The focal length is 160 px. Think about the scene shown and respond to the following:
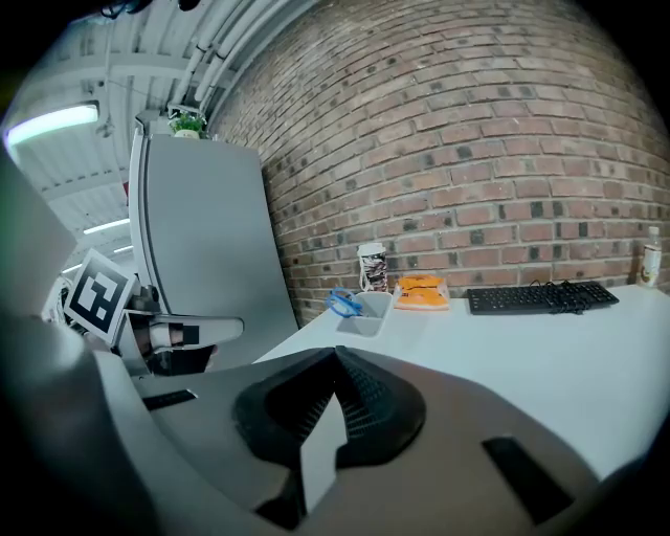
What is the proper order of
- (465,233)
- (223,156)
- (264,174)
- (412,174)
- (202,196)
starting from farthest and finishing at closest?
(264,174) → (223,156) → (202,196) → (412,174) → (465,233)

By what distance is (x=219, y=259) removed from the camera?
1.625ft

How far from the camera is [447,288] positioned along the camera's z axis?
0.416 metres

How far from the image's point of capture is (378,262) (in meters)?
0.446

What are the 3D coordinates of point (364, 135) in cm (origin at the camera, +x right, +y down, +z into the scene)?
(9.6, -43.6, 42.4)

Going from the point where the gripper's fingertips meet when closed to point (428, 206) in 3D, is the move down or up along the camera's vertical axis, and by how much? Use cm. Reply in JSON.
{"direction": "up", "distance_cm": 22.8}

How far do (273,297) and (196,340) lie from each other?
1.922ft

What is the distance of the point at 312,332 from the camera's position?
40.3 centimetres

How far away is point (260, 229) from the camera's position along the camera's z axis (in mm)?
643

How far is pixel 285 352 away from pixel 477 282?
549 millimetres

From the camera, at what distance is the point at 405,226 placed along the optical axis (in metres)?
0.444

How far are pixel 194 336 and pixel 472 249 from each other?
22.79 inches

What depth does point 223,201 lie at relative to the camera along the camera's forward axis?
505 millimetres

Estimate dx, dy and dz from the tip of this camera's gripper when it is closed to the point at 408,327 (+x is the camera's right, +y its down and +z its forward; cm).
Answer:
(17.6, 8.3, 22.8)

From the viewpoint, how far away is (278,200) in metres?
0.717

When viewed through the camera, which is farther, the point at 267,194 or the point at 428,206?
the point at 267,194

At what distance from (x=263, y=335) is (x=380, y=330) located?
0.566 m

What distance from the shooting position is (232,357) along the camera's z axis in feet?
1.616

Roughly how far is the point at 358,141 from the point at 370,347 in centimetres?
59.9

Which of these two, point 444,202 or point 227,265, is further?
point 227,265

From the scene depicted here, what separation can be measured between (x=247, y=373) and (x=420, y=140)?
57.6 cm

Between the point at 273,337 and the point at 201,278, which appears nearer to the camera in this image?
the point at 201,278

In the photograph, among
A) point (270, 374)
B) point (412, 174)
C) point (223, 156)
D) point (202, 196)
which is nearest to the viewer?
point (270, 374)

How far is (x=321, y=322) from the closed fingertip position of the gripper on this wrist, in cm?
35.4

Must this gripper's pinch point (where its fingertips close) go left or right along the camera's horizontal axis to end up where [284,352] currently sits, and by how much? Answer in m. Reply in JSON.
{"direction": "left", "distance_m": 0.114}

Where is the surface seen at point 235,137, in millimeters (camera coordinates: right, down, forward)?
(-716, -934, 819)

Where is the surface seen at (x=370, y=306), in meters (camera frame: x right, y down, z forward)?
(0.079, 0.087, 0.355)
